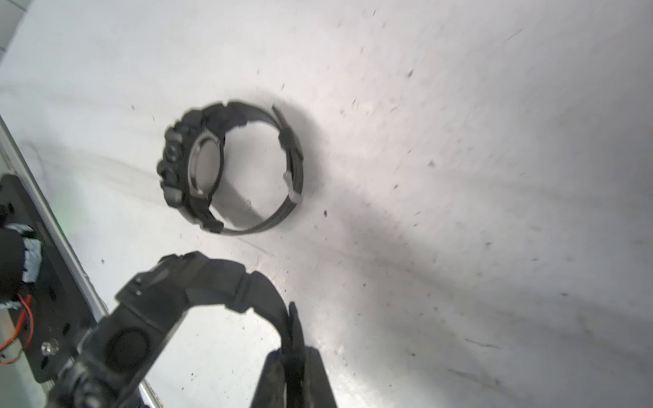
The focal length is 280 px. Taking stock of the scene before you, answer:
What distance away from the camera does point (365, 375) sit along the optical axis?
159 mm

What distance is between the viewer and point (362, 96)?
0.540ft

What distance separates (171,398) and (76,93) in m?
0.259

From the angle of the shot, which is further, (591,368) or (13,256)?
(13,256)

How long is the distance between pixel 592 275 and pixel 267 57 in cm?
19.9

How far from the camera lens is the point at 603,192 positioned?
139 millimetres

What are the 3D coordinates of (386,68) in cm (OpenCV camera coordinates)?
(3.2, -7.0, 16.2)

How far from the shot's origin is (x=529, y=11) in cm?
14.8

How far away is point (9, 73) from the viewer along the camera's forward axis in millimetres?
271

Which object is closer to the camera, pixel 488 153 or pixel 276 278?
pixel 488 153

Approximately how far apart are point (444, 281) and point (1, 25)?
19.79 inches

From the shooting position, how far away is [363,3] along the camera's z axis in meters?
0.167

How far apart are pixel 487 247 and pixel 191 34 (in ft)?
0.781

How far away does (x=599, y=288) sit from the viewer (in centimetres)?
13.8

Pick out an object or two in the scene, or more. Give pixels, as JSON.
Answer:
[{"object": "black watch", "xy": [206, 275]}]

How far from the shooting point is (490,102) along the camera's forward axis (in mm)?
149

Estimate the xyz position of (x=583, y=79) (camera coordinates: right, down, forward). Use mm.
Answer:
(114, -52, 143)

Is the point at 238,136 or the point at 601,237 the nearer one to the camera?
the point at 601,237
